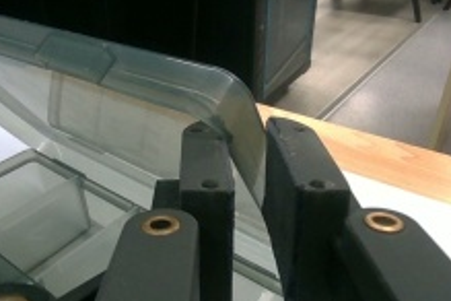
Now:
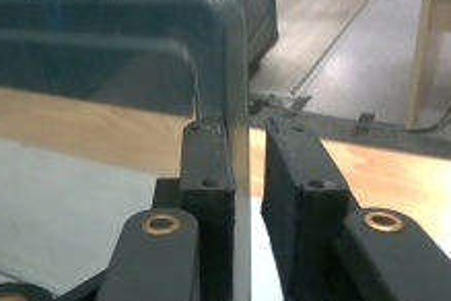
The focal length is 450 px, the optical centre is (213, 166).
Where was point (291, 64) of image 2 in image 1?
[318, 93]
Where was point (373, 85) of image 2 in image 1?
[395, 124]
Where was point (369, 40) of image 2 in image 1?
[396, 82]
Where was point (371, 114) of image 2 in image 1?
hidden
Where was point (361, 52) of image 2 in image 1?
[387, 92]
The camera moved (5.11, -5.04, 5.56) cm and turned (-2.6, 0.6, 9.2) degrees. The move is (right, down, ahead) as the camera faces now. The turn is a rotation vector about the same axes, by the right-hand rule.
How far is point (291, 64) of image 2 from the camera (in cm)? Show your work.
Match in image 1: (318, 93)
Lens distortion: small
Without the rotation = (318, 93) rotated by (2.6, -0.6, -9.2) degrees = (299, 56)
Disparity in x = 299 − 291 = 8 px, too small to triangulate
Estimated depth ≈ 199.6 cm
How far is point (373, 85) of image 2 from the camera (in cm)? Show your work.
Match in image 1: (395, 124)
Lens distortion: small
Without the rotation = (395, 124) rotated by (2.6, -0.6, -9.2) degrees = (380, 75)
Disparity in y = 75 − 85 = -10 px
Pixels from centre = 75 − 166 = -91 px
Depth = (focal length × move down − pixels from centre × move ahead) / disparity = (450 × (-5.04) − (-91) × 5.56) / (-10) = (-2268 − (-505.96)) / (-10) = -1762.04 / (-10) = 176.2 cm
